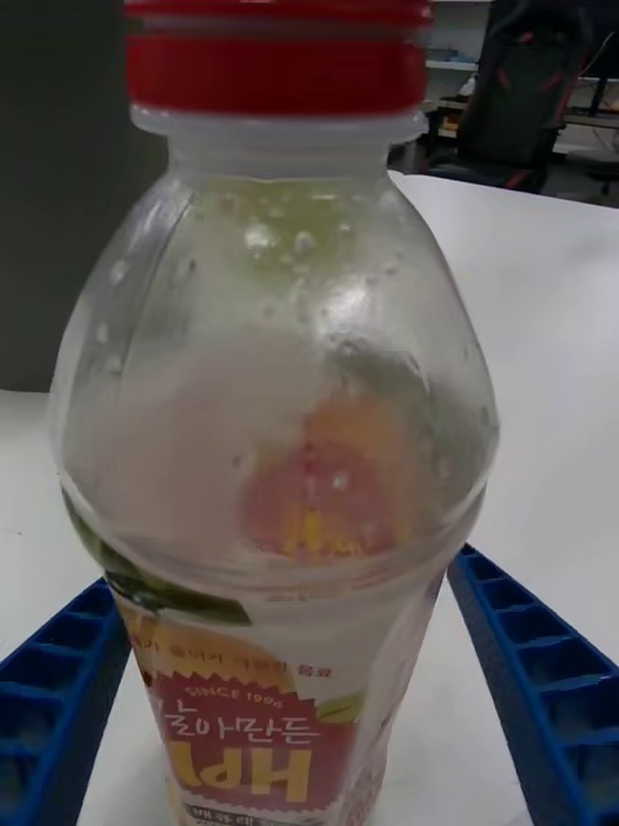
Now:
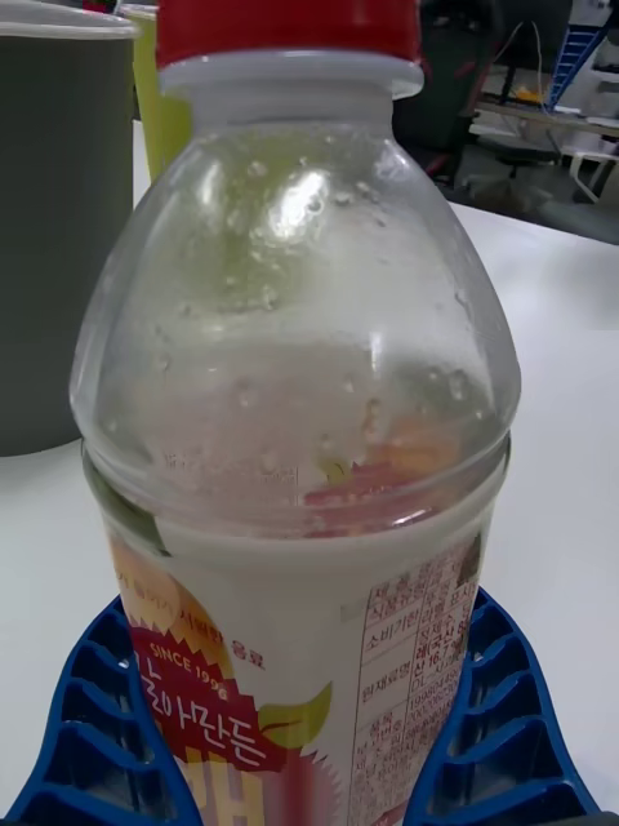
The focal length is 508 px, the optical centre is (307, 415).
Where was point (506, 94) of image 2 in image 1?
[596, 106]
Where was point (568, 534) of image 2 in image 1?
out of view
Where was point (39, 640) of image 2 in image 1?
[46, 546]
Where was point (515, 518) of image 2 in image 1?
[574, 471]
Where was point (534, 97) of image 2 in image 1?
out of view
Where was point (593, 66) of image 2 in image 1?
out of view
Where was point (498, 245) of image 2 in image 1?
[574, 228]
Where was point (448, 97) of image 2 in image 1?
[531, 112]
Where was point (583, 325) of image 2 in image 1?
out of view
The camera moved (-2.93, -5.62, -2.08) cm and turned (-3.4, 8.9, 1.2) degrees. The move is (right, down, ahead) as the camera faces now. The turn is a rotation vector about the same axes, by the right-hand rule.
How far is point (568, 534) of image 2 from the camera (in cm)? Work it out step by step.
Match in image 1: out of view, so can't triangulate
Depth ≈ 32.9 cm
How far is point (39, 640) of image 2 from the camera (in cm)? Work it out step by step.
Match in image 1: (46, 546)
Lens distortion: small
Without the rotation = (46, 546) rotated by (3.4, -8.9, -1.2) degrees = (-56, 532)
Shift in y = 532 − 640 = -108 px
Pixels from centre = 532 − 415 = 117 px
Depth = (focal length × move down − pixels from centre × move ahead) ÷ shift = (508 × (-5.62) − 117 × (-2.08)) ÷ (-108) = (-2854.96 − (-243.36)) ÷ (-108) = -2611.6 ÷ (-108) = 24.2 cm
